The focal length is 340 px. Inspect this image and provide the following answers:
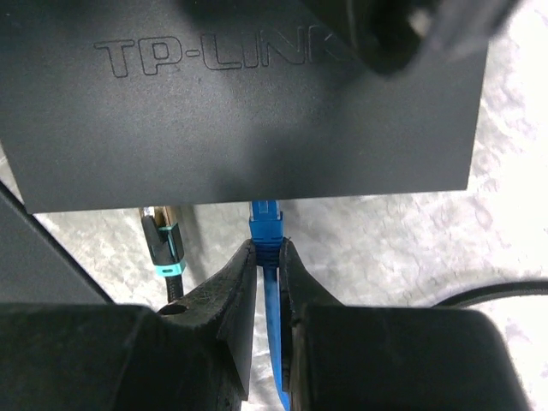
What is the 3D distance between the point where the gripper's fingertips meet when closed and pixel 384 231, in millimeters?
52

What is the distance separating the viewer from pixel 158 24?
3.85 inches

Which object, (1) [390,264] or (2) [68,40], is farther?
(1) [390,264]

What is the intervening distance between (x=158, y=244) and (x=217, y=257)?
0.03 m

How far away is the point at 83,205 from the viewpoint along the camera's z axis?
121mm

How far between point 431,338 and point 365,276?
0.436ft

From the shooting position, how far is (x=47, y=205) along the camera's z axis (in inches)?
4.77

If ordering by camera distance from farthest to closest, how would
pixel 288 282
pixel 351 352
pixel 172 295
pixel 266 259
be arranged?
pixel 172 295 → pixel 266 259 → pixel 288 282 → pixel 351 352

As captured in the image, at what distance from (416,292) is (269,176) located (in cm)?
9.9

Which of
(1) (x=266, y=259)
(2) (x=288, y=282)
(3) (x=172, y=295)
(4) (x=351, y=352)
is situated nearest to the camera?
(4) (x=351, y=352)

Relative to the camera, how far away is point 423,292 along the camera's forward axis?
0.16 m

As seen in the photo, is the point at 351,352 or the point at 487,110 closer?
the point at 351,352

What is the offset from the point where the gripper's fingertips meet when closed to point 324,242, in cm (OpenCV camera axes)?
(2.6, -0.1, 0.4)

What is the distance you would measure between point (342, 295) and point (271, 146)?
0.294ft

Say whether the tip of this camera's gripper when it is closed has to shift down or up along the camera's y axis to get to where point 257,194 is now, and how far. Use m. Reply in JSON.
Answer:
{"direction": "up", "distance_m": 0.022}

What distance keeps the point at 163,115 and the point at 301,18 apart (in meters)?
0.05

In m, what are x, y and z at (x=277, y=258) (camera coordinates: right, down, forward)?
(-0.001, 0.018, 0.115)

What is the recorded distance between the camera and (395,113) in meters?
0.11

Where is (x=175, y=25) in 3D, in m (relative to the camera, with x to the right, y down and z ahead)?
(-0.031, -0.052, 0.098)

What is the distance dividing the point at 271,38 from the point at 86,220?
0.376 ft

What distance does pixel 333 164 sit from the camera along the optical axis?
0.376 feet

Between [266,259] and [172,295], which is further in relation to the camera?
[172,295]

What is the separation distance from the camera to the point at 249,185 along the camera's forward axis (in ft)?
0.38

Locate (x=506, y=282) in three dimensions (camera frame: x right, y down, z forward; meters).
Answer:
(0.109, 0.038, 0.160)

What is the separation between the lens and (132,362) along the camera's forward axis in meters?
0.03

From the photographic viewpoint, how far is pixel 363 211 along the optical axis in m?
0.15

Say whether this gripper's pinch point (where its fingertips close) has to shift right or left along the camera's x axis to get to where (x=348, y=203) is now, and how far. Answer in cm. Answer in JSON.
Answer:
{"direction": "right", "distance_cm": 3.5}
